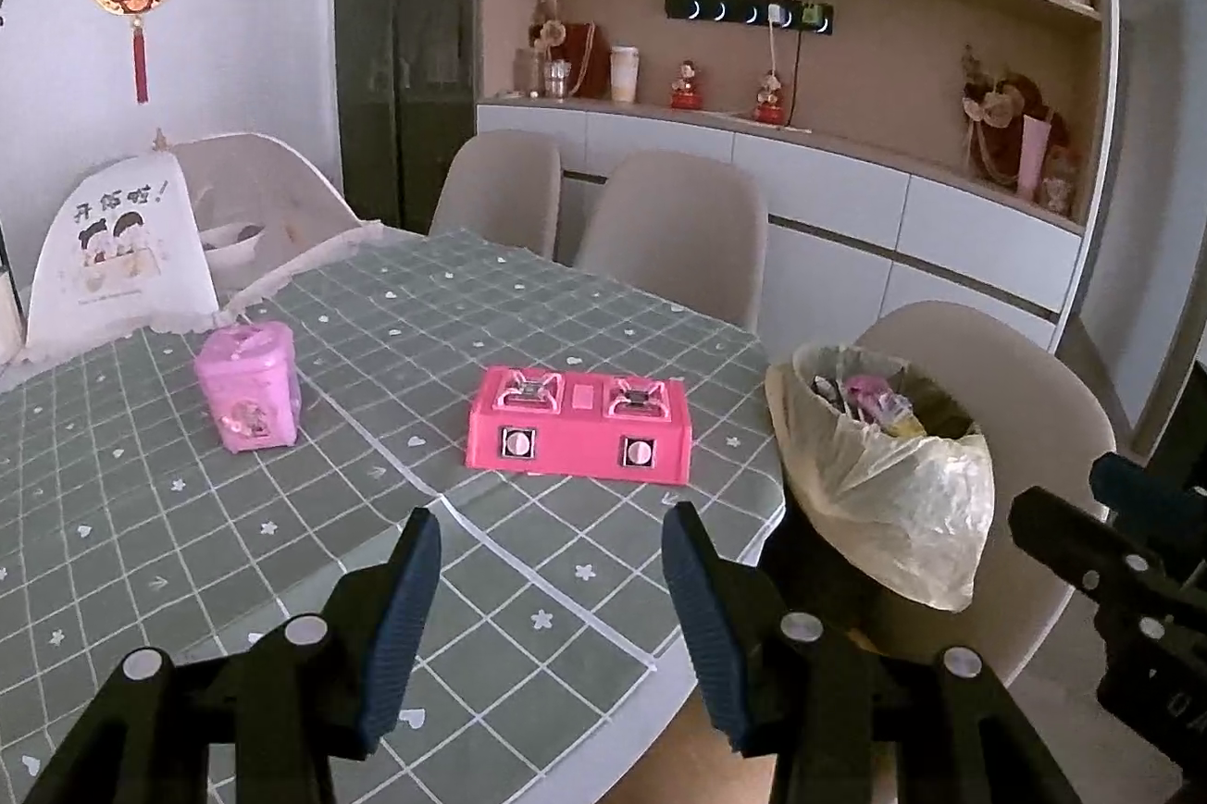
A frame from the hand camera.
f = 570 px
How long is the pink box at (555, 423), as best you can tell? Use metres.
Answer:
0.17 m
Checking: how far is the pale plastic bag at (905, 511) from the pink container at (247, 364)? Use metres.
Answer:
0.54 m
